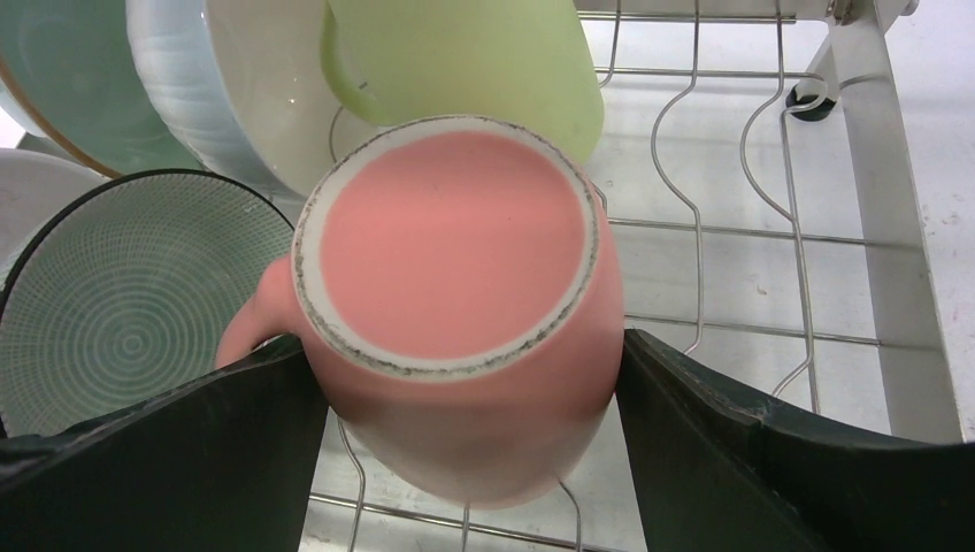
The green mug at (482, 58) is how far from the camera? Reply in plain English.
156 mm from the camera.
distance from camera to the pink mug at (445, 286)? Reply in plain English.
Roughly 94 mm from the viewpoint.
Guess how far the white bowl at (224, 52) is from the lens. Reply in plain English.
Depth: 156 mm.
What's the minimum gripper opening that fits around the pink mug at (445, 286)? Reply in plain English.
That'd be about 81 mm.
